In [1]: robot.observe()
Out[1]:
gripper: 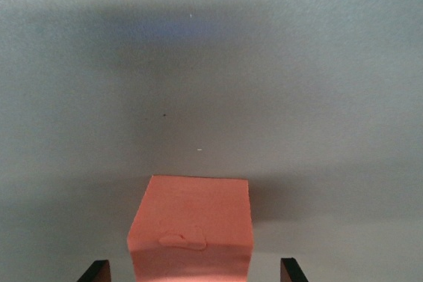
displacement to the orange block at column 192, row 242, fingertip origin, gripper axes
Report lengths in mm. 1 mm to the left, 22 mm up, 20 mm back
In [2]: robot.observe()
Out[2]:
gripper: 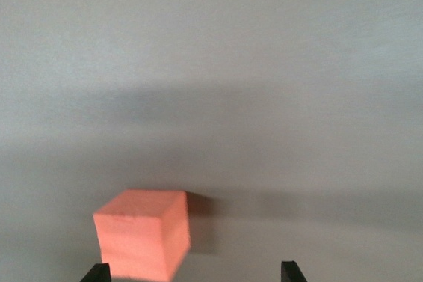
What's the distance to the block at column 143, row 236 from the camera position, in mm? 217 mm
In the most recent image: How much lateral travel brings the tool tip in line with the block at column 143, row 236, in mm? 43 mm to the left
